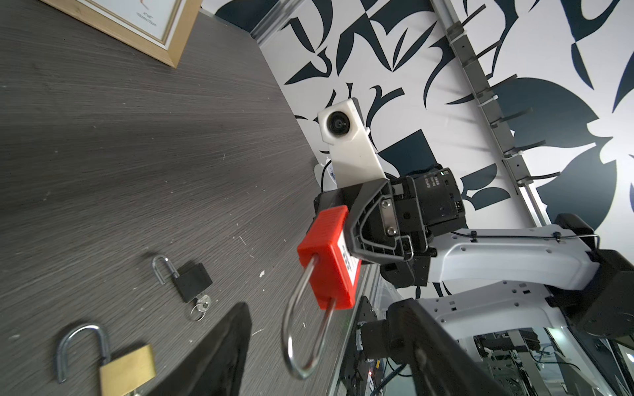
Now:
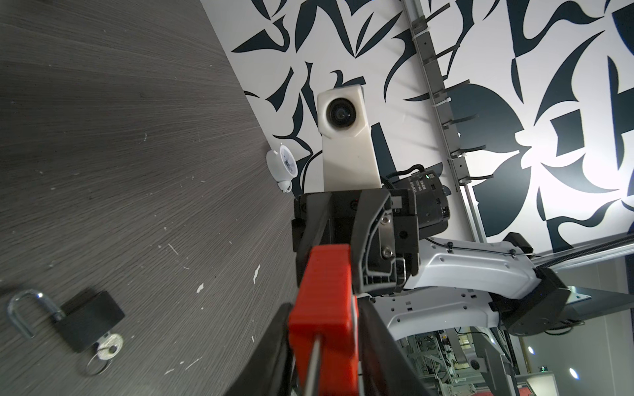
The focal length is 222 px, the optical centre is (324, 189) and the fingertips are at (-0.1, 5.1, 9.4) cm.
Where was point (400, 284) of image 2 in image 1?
[408, 259]
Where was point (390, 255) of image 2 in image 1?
[394, 233]
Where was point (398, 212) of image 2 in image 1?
[401, 197]
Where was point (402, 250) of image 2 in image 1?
[407, 229]
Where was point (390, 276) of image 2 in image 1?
[395, 250]
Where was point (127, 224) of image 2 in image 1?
[213, 219]
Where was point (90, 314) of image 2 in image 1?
[192, 277]
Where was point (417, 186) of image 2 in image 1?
[431, 182]
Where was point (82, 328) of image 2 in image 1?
[187, 286]
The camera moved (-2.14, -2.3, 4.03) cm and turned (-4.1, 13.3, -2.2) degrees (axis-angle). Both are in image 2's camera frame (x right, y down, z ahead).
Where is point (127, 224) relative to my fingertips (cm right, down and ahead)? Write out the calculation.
Match in image 1: (213, 219)
Lens distortion: small
Corrected for the turn = (213, 219) rotated by (4.1, -13.3, 2.2) degrees = (139, 200)
Shift in y = 200 − 224 = -24 px
Pixels from centre = 200 − 189 = 11 px
Depth = (focal length × move down − pixels from centre × move ahead) / shift = (222 × (-2.3) − 11 × 4.03) / (-24) = (-510.6 − 44.33) / (-24) = -554.93 / (-24) = 23.1 cm
Right of the camera ≈ -20.6 cm
Down from the camera ≈ 3.5 cm
Offset = (right, down, depth) − fingertips = (-20.6, 3.5, 23.1) − (-0.1, 5.1, 9.4) = (-20.5, -1.6, 13.7) cm
Between the fingers? no
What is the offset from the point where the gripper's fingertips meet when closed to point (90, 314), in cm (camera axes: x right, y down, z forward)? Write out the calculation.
Match in image 1: (192, 277)
Lens distortion: small
Corrected for the turn = (192, 277) rotated by (4.1, -13.3, 2.2) degrees = (111, 267)
Shift in y = 267 − 314 = -47 px
Pixels from centre = 267 − 189 = 78 px
Depth = (focal length × move down − pixels from centre × move ahead) / shift = (222 × (-2.3) − 78 × 4.03) / (-47) = (-510.6 − 314.34) / (-47) = -824.94 / (-47) = 17.6 cm
Right of the camera ≈ -18.7 cm
Down from the camera ≈ 9.3 cm
Offset = (right, down, depth) − fingertips = (-18.7, 9.3, 17.6) − (-0.1, 5.1, 9.4) = (-18.6, 4.2, 8.2) cm
Between the fingers? no
